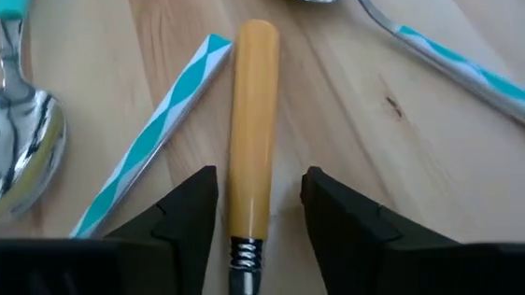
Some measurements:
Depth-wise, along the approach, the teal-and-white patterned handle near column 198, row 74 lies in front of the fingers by 2.0 cm.
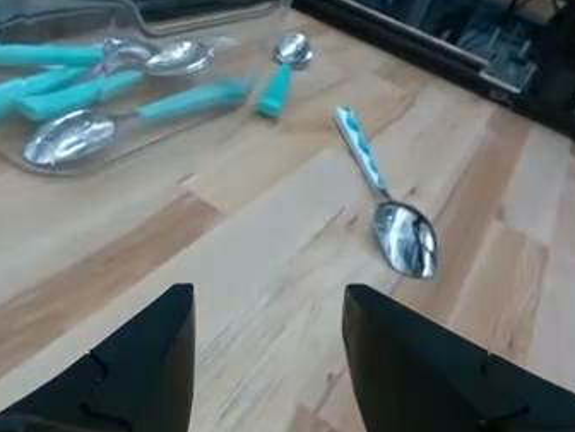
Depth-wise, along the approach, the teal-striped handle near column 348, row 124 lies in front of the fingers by 36.3 cm.
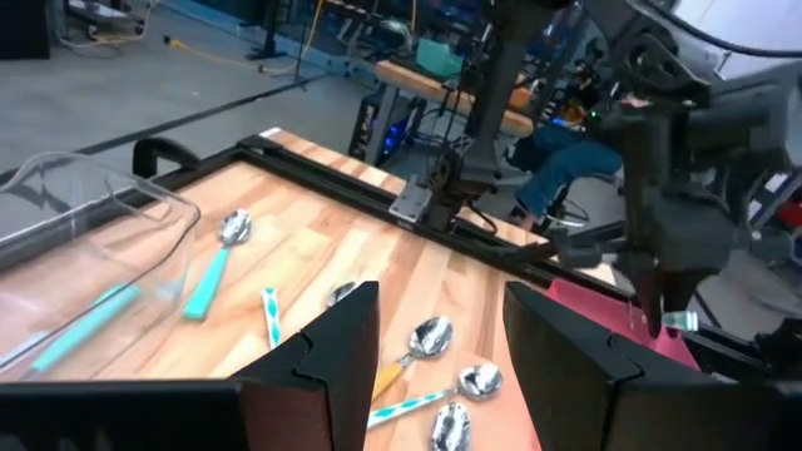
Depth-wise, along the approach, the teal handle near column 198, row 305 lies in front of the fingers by 26.4 cm.
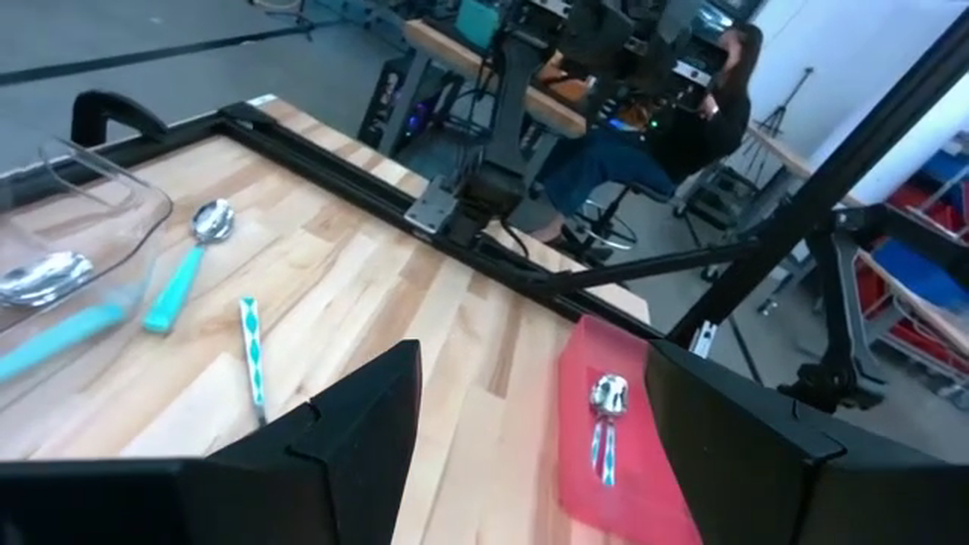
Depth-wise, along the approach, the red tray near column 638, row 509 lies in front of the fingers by 25.3 cm.
